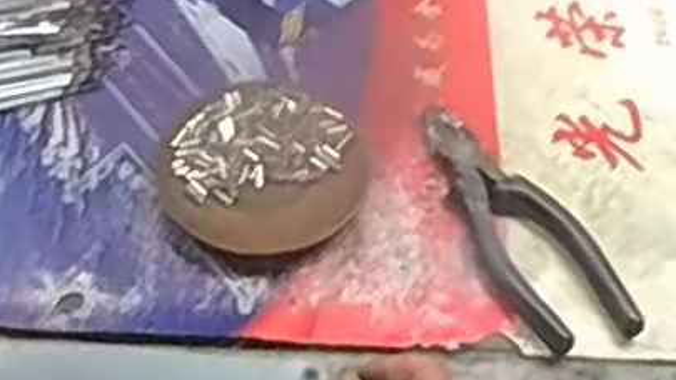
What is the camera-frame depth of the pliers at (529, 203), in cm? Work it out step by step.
Edge pixels: (461, 122), (624, 337)
True size parallel to the image plane ~ 14.6 cm
Apparent size = sqrt((624 - 461)**2 + (337 - 122)**2) = 270 px
Focal length ~ 1080 px
Distance from the camera = focal length * true size / apparent size = 1080 * 14.6 / 270 = 58.4 cm
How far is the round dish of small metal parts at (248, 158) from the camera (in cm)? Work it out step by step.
Edge pixels: (151, 168), (370, 168)
True size parallel to the image plane ~ 12.3 cm
Apparent size = 370 - 151 = 219 px
Distance from the camera = focal length * true size / apparent size = 1080 * 12.3 / 219 = 60.7 cm
